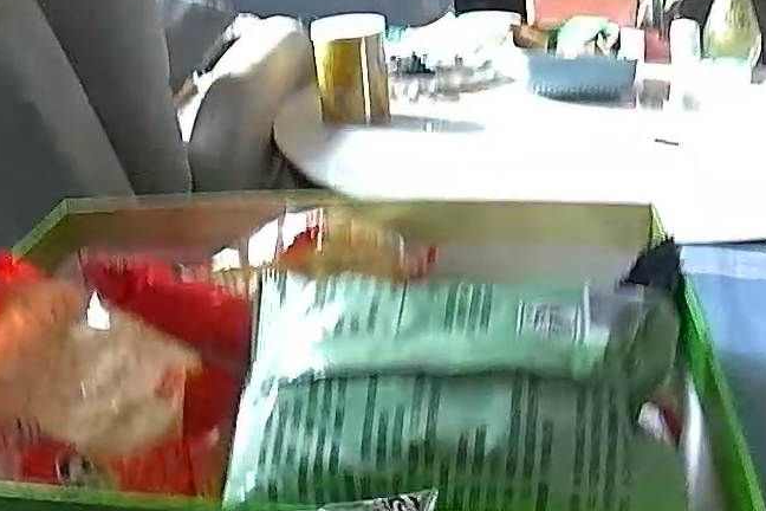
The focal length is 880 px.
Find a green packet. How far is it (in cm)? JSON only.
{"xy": [485, 395], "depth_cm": 21.6}
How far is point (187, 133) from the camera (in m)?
0.881
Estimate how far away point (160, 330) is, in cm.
32.1
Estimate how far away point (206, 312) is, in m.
0.319
